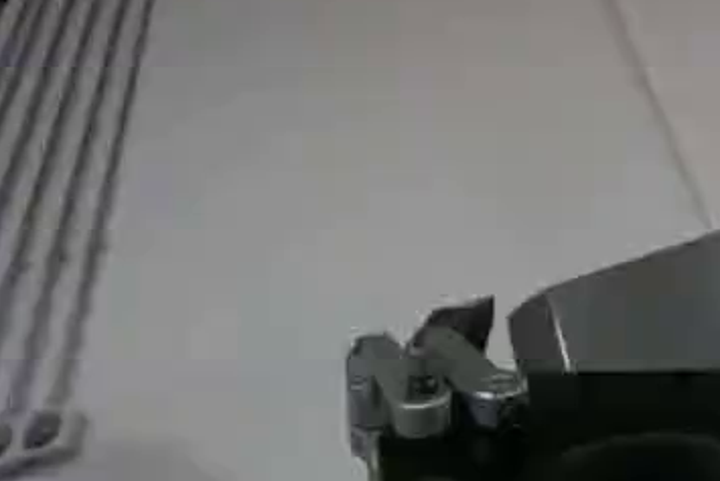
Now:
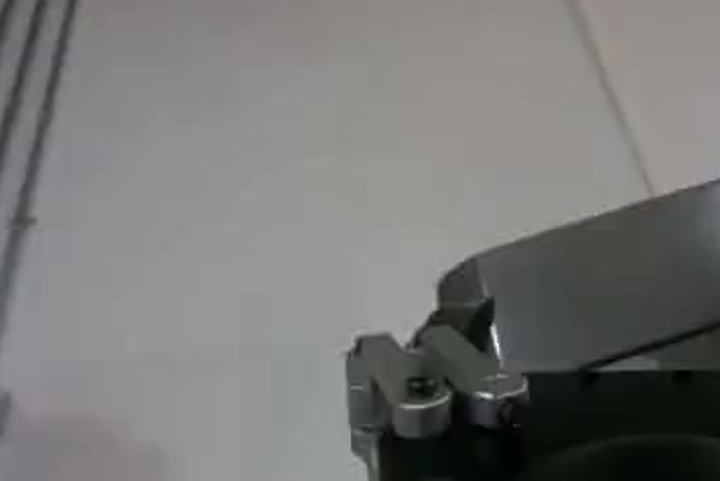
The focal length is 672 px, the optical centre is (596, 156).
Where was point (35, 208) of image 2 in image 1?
[110, 234]
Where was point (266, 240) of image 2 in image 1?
[324, 265]
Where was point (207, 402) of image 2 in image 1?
[269, 426]
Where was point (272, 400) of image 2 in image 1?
[331, 425]
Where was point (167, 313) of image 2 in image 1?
[230, 337]
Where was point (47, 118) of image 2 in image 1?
[119, 148]
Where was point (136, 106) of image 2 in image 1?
[201, 135]
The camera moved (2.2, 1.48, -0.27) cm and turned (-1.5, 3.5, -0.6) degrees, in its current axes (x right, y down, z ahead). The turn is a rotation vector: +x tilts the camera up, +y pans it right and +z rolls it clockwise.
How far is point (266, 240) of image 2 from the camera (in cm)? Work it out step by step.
Match in image 1: (324, 265)
Lens distortion: small
Without the rotation = (324, 265) rotated by (1.5, -3.5, 0.6) degrees = (275, 247)
Shift in x = 275 - 266 = 9 px, too small to triangulate
Depth ≈ 135.0 cm
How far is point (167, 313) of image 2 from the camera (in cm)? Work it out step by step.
Match in image 1: (230, 337)
Lens distortion: small
Without the rotation = (230, 337) rotated by (1.5, -3.5, 0.6) degrees = (176, 320)
Shift in x = 176 - 167 = 9 px, too small to triangulate
Depth ≈ 126.3 cm
